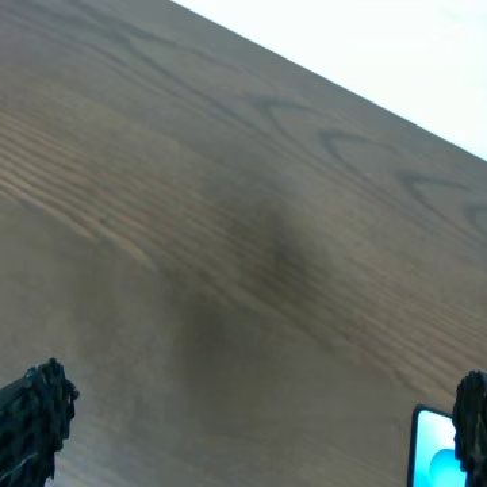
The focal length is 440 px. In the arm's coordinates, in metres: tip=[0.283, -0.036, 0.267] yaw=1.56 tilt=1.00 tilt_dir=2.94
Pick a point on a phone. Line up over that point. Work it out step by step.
Phone: at (436, 467)
Spot straight below the gripper: (152, 464)
Offset right in the image ≈ 0.242 m
Offset up in the image ≈ 0.005 m
Image right, in the arm's axes = (cos(yaw), sin(yaw)) = (cos(1.56), sin(1.56)) = (0.011, 1.000)
Image up, in the arm's axes = (-sin(yaw), cos(yaw)) = (-1.000, 0.011)
Move = offset right · image right + offset up · image up = 0.242 · (0.011, 1.000) + 0.005 · (-1.000, 0.011) = (-0.002, 0.242) m
New position = tip + move = (0.283, -0.036) + (-0.002, 0.242) = (0.281, 0.206) m
Length of the move = √((-0.002)² + 0.242²) = 0.242 m
Lined up already (within 0.02 m)? 0.242 ≥ 0.02, so no
